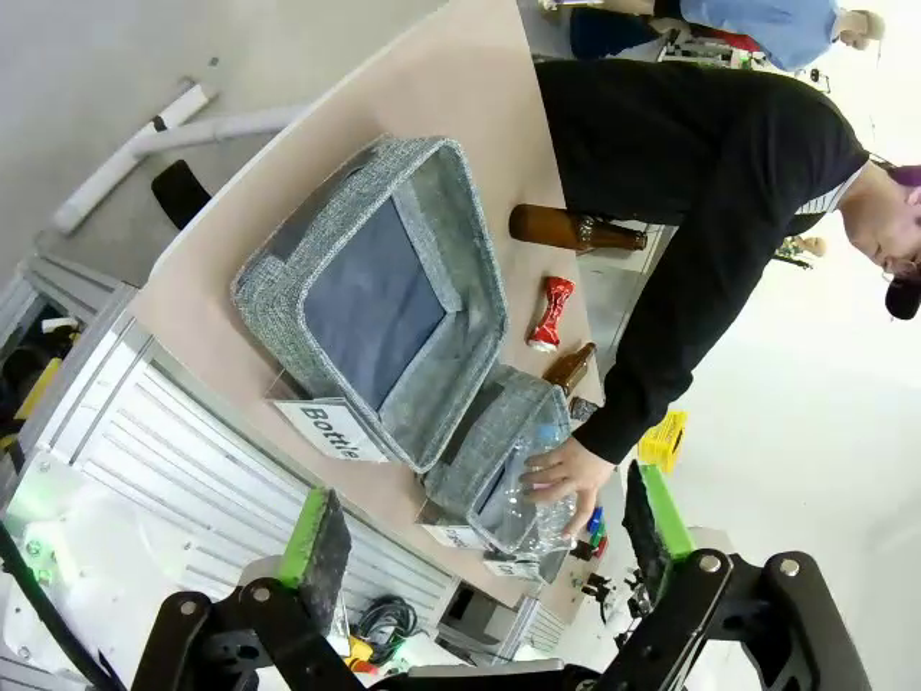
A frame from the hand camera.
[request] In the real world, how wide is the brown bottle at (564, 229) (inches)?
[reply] Approximately 2.0 inches.
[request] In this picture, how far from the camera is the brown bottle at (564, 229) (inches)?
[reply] Approximately 26.6 inches.
